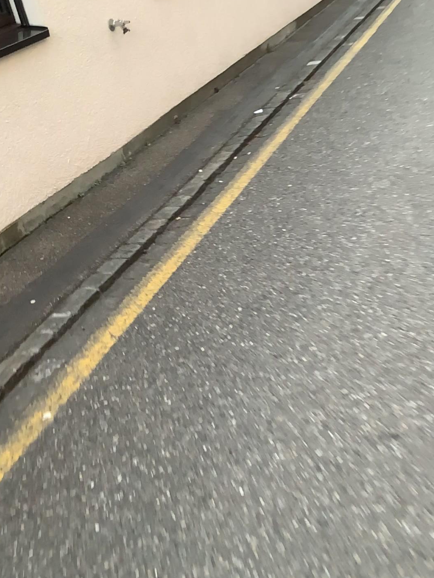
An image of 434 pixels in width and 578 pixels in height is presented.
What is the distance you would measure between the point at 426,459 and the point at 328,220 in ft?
5.34

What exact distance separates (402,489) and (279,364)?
2.23 feet

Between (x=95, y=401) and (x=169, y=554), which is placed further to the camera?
(x=95, y=401)

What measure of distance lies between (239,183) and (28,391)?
1.93 m

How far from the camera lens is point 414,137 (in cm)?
389

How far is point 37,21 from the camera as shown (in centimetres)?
368

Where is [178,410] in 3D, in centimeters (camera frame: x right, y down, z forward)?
(-13, 40, 215)

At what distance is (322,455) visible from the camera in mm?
1828

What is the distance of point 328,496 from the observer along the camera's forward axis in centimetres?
170

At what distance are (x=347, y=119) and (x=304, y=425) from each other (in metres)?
3.05

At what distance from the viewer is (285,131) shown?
4531mm

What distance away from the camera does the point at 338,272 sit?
106 inches

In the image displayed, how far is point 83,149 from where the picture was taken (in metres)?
4.12

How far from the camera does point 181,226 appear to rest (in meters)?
3.47

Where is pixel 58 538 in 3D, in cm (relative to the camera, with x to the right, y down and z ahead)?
(-43, 67, 178)

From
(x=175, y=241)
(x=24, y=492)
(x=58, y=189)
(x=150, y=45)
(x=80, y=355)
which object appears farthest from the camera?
(x=150, y=45)

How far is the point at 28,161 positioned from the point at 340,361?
2270 mm

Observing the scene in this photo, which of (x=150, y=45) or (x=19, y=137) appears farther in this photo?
(x=150, y=45)

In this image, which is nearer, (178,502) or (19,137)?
(178,502)

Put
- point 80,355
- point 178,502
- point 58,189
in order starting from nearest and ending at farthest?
point 178,502 < point 80,355 < point 58,189

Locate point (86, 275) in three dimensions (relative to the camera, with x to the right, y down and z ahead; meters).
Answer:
(-0.63, -0.07, 3.13)

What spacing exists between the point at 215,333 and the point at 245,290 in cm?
31

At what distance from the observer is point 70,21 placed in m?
3.96
